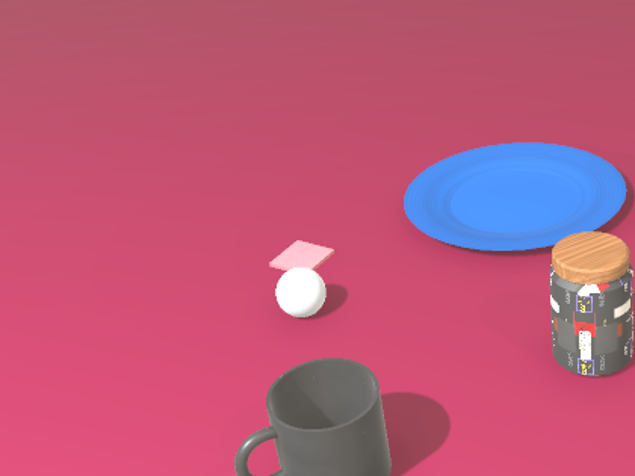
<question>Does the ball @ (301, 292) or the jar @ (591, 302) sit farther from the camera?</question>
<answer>The ball.</answer>
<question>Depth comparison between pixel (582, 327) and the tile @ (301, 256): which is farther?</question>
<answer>The tile @ (301, 256).</answer>
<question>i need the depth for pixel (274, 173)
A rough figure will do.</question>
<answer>Approx. 131 centimetres.</answer>
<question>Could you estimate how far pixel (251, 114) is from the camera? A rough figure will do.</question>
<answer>Approx. 148 centimetres.</answer>
